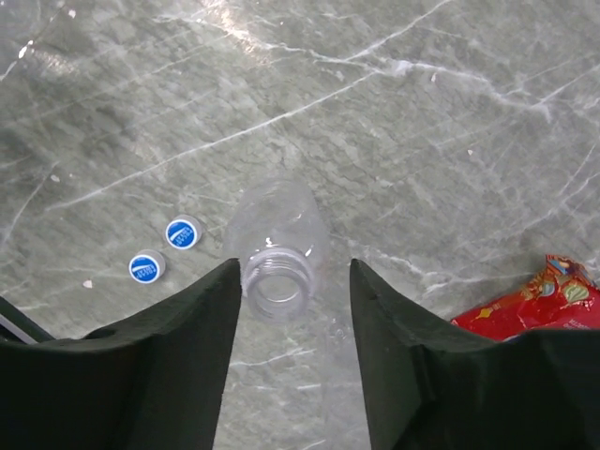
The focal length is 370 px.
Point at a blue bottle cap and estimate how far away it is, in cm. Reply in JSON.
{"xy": [184, 232], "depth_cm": 33.9}
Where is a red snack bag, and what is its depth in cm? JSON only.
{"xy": [561, 297], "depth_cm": 32.9}
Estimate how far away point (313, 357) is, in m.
0.39
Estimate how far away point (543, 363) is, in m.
0.03
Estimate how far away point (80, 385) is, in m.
0.05
